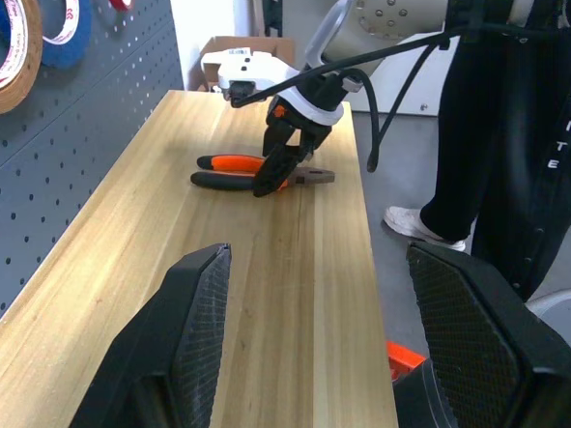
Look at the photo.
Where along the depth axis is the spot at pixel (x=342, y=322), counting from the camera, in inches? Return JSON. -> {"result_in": 12.0}
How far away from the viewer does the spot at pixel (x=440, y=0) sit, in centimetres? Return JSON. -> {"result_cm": 28.0}
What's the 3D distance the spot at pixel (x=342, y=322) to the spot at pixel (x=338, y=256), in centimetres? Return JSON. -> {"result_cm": 7.1}
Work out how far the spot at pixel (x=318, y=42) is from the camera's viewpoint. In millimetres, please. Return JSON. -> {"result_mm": 335}
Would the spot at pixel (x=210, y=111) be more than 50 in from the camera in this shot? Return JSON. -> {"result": false}
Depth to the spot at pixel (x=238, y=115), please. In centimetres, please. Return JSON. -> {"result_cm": 56.1}
